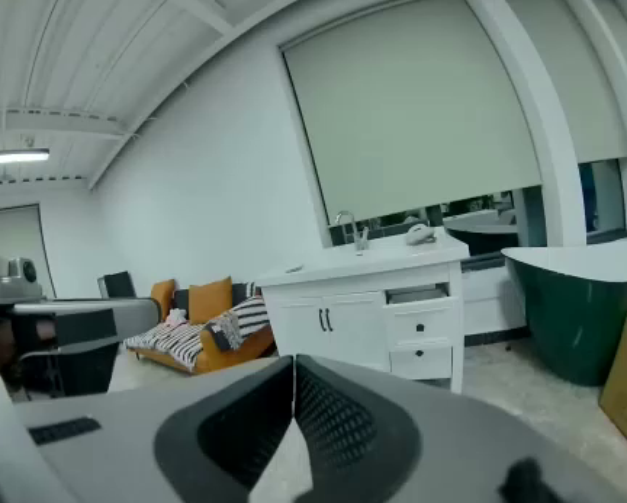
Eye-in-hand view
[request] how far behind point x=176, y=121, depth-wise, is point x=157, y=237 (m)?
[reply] 0.41 m
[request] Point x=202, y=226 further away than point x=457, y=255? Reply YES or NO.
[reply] YES
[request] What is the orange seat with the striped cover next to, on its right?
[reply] A white cabinet
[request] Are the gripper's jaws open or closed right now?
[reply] They look closed
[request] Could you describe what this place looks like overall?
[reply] It's a bright room with white walls, a white ribbed ceiling and large windows with pale blinds pulled most of the way down. A white cabinet with a faucet stands near the middle, with a dark green tub to the right and furniture with orange cushions and striped fabric to the left. The dark jaws of a gripper show at the bottom of the view.
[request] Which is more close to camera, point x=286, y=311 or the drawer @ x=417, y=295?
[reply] the drawer @ x=417, y=295
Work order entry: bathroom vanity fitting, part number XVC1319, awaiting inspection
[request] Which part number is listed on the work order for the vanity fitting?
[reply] The part number listed is XVC1319.
